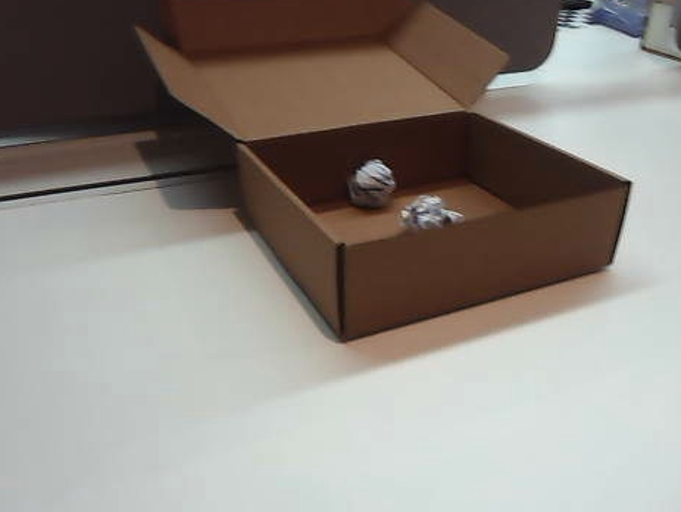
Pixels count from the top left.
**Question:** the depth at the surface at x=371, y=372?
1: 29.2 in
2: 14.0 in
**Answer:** 2: 14.0 in

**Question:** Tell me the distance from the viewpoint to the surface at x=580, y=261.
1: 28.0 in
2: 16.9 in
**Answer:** 2: 16.9 in

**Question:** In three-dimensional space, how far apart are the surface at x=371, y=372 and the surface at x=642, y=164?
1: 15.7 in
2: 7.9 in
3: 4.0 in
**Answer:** 1: 15.7 in

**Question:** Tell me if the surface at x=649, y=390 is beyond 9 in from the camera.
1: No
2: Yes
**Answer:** 2: Yes

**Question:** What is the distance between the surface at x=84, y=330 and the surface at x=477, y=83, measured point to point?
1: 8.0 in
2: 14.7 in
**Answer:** 2: 14.7 in

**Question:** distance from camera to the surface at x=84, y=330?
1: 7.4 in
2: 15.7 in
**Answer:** 2: 15.7 in

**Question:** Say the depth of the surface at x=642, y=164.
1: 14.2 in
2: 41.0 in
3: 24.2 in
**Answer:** 3: 24.2 in

